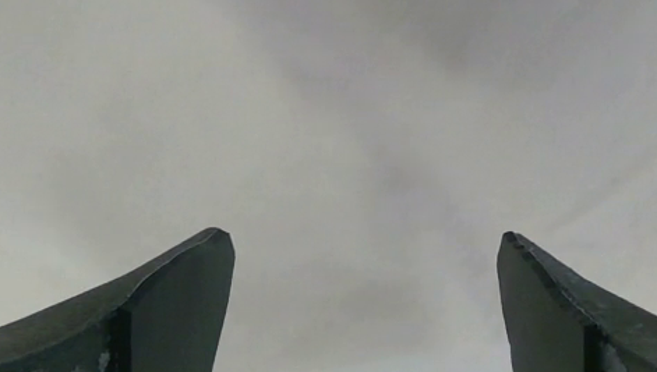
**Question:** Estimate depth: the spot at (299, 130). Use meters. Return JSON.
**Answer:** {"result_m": 0.259}

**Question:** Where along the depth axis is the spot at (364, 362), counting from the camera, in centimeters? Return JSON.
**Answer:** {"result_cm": 32.1}

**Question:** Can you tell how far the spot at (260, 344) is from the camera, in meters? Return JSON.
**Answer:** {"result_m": 0.311}

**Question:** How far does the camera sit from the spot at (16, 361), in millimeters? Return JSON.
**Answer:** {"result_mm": 71}

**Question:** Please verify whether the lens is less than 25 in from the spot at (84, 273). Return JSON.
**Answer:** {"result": true}

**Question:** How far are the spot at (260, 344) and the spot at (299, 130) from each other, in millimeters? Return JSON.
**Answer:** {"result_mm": 118}

